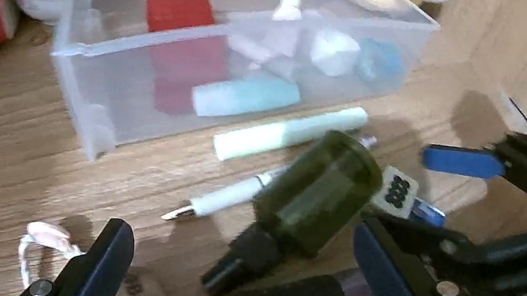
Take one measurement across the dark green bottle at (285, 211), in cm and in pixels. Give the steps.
Actual size ~ 3.7 cm
Endpoints: (263, 189), (322, 247)
Size in the image = sqrt((322 - 263)**2 + (247 - 189)**2) = 83 px
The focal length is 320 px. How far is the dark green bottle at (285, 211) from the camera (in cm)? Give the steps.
Distance = focal length * actual size / size in the image = 320 * 3.7 / 83 = 14.3 cm
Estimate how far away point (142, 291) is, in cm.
12.2
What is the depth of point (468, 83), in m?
0.297
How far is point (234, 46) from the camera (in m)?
0.158
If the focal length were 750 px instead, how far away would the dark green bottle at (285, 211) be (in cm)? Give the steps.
Distance = focal length * actual size / size in the image = 750 * 3.7 / 83 = 33.4 cm
